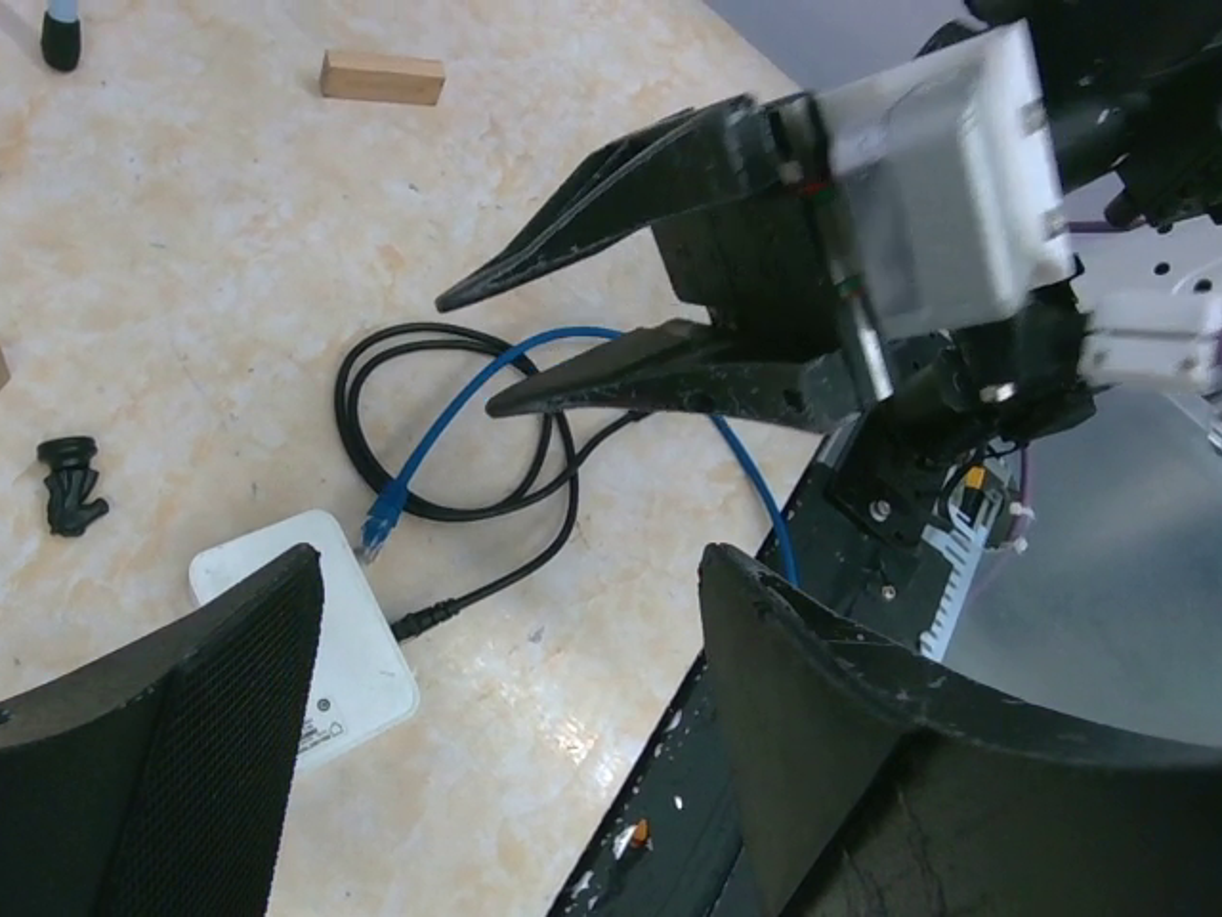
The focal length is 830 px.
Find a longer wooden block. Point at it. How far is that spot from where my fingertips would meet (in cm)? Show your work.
Where the fingertips would meet: pixel (511, 566), depth ≈ 14.9 cm
Longer wooden block: pixel (371, 77), depth ≈ 50.7 cm
Forward = object depth - fingertip depth = 50.7 - 14.9 = 35.8 cm
Right of the fingertips ≈ -8.7 cm
Down from the fingertips ≈ -25.5 cm
Distance = √(forward² + right² + down²) = √(35.8² + (-8.7)² + (-25.5)²) = 44.8 cm
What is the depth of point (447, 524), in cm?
42.6
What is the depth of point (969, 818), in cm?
6.2
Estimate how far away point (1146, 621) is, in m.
0.58
